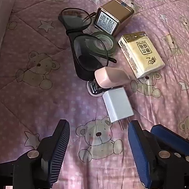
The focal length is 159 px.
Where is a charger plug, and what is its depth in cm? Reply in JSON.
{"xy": [117, 105], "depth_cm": 21.0}
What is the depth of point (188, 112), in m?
0.262
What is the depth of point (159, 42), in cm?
30.9
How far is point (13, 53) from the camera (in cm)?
21.7
